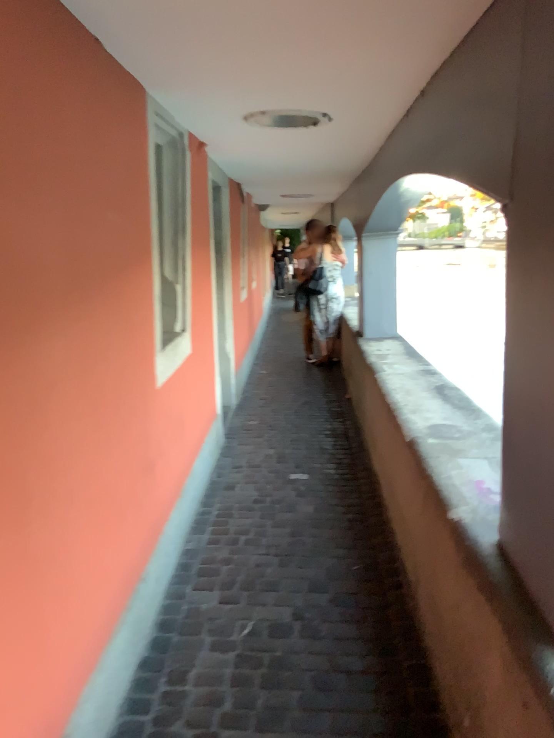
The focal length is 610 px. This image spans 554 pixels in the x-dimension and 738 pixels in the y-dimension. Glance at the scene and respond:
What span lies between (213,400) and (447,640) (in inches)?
105

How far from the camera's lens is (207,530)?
3.00 m

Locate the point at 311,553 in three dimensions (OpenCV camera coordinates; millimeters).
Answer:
(162, 870, 2764)

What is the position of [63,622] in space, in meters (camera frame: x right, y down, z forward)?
(-0.51, 0.64, 1.49)

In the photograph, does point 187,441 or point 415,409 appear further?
point 187,441

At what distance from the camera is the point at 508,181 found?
1424 millimetres

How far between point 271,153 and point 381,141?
2.57 feet

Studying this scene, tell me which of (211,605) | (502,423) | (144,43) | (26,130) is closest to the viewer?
(26,130)

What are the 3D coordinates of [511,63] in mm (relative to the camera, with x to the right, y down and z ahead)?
(521, -660, 1358)

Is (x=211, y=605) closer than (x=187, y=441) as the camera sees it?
Yes

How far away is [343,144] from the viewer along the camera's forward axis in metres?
3.40

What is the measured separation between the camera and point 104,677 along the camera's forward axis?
5.90 feet

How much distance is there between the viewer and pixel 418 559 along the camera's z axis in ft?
7.83

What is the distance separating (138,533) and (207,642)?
1.48ft

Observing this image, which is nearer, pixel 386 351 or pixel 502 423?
pixel 502 423

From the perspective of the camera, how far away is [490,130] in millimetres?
1547

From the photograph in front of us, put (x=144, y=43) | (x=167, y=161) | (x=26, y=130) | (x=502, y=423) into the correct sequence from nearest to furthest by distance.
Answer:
(x=26, y=130) → (x=502, y=423) → (x=144, y=43) → (x=167, y=161)

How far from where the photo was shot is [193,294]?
347 cm

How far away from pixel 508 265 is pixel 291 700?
4.67 feet

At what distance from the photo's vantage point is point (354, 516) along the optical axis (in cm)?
313

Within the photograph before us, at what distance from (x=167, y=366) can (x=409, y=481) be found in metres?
1.18

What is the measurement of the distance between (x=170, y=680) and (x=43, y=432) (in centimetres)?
105

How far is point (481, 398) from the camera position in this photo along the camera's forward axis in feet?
8.31
